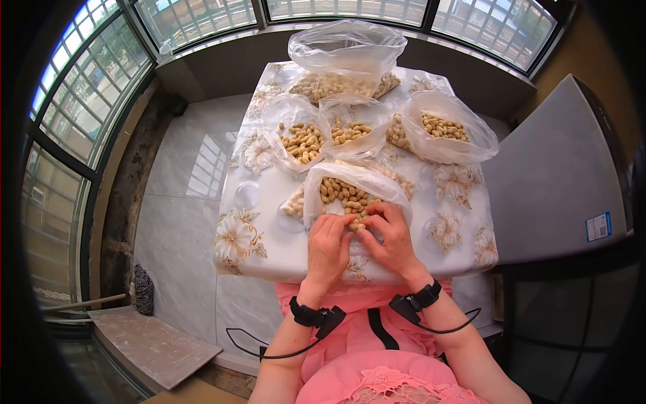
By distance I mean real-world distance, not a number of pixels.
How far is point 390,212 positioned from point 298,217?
6.90 inches

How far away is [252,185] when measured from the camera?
1.385 ft

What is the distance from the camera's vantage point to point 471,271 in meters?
0.375

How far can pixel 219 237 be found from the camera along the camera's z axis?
389 millimetres

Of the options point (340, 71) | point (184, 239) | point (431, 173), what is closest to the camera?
point (340, 71)

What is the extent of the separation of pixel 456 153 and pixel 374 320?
441 mm

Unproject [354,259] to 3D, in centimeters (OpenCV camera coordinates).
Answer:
(3.8, 11.6, 37.4)

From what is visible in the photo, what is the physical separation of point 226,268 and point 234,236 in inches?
2.92

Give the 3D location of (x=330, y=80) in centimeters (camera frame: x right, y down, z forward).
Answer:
(-0.9, -30.3, 47.3)

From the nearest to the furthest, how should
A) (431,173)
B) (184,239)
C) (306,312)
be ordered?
(306,312), (431,173), (184,239)

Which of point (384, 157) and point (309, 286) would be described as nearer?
point (309, 286)

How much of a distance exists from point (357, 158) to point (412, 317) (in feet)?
1.081

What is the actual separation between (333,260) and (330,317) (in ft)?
0.362

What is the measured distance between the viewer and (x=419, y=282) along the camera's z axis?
0.320 metres

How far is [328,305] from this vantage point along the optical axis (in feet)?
1.420

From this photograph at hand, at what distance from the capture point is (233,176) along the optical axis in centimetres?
43.0

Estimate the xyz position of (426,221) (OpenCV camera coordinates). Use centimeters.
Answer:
(19.1, 4.9, 39.7)

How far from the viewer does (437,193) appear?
1.369ft

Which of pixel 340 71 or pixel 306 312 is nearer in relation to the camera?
pixel 306 312

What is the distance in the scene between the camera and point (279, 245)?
0.384 meters

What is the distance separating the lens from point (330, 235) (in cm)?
33.0

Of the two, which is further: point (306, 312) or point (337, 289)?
point (337, 289)

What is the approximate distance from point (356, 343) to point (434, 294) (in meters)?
0.197
